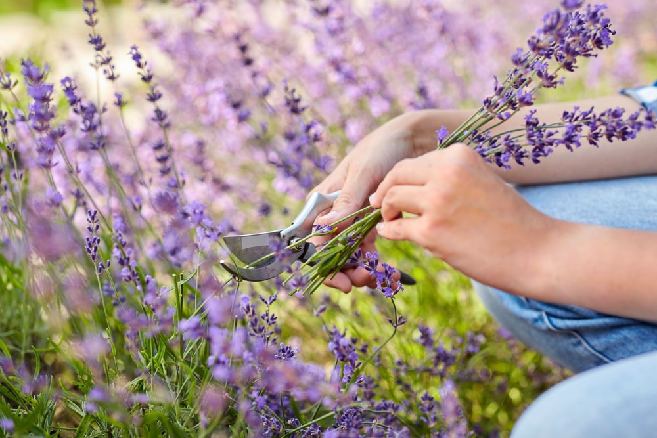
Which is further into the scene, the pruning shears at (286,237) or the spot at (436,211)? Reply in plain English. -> The more distant is the pruning shears at (286,237).
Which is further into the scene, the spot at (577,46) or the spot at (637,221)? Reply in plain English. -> The more distant is the spot at (637,221).
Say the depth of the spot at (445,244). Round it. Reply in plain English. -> About 0.77 m from the camera.
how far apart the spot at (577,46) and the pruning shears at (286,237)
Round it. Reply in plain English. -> About 0.32 m.
